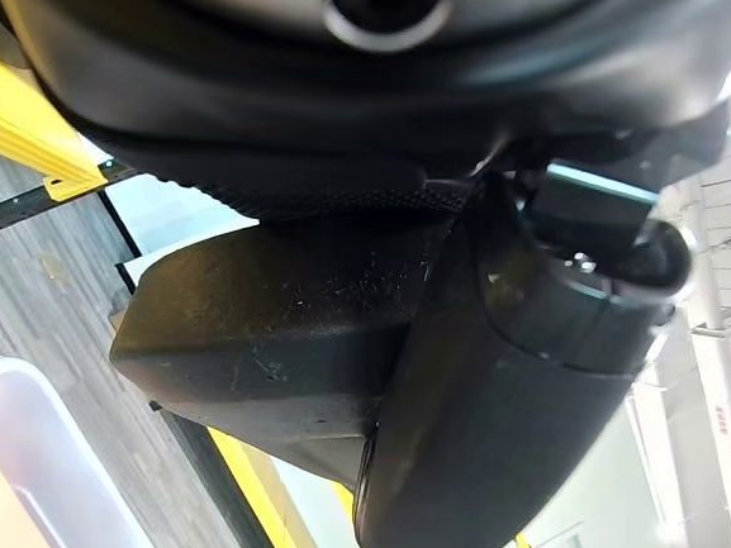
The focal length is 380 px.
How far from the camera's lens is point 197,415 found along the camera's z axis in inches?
3.58

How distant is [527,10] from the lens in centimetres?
4.2

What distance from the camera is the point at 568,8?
4.1cm

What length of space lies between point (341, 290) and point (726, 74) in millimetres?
61

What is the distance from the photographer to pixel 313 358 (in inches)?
2.85

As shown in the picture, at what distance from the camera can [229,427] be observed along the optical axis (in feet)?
0.31

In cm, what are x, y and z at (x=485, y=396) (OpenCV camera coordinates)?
(1.9, 1.9, 5.9)

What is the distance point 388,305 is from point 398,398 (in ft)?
0.06

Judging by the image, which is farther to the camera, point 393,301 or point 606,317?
point 393,301

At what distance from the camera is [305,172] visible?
60 millimetres

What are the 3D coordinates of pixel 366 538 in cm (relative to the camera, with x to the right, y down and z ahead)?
(0.0, 5.8, 8.1)

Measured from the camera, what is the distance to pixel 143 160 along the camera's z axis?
60 mm

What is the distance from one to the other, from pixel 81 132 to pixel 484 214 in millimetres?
61

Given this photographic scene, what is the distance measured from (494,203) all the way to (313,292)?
3.6 centimetres

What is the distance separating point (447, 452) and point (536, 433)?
0.60 inches

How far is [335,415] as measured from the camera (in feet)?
0.26

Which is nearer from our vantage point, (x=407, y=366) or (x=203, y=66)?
(x=203, y=66)

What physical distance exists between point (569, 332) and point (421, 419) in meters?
0.03

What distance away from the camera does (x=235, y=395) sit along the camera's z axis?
0.08 meters

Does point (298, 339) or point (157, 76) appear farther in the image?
point (298, 339)

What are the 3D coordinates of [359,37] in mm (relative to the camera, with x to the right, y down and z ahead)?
(-1, -26, 45)
